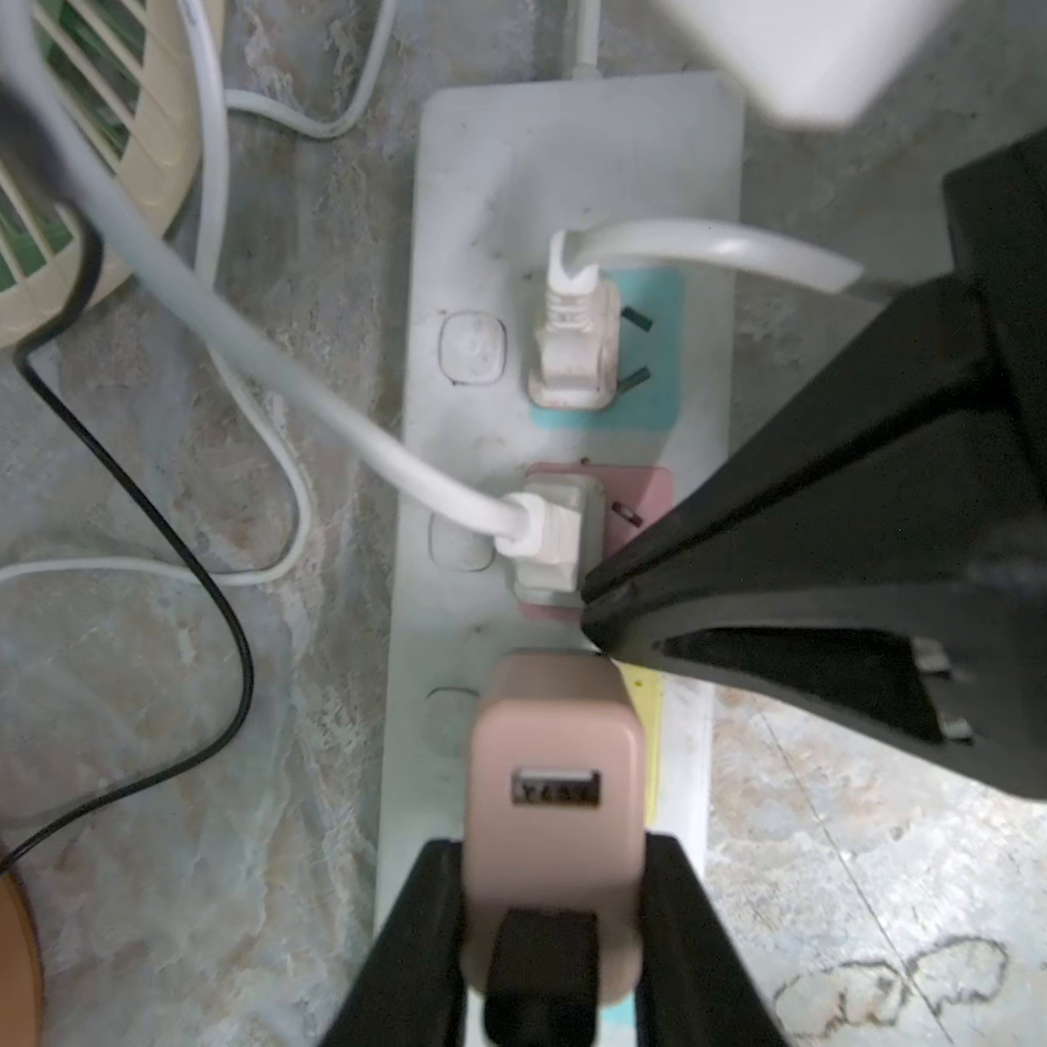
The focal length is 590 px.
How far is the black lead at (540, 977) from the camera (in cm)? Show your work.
True span: about 1.3 cm
Edge pixels: (487, 977), (598, 979)
Apparent span = sqrt((598 - 487)^2 + (979 - 977)^2) = 111 px
Distance = focal length * true span / apparent span = 590 * 1.3 / 111 = 6.9 cm
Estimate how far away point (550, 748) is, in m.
0.08
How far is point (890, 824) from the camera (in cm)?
15.1
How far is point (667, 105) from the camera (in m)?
0.13
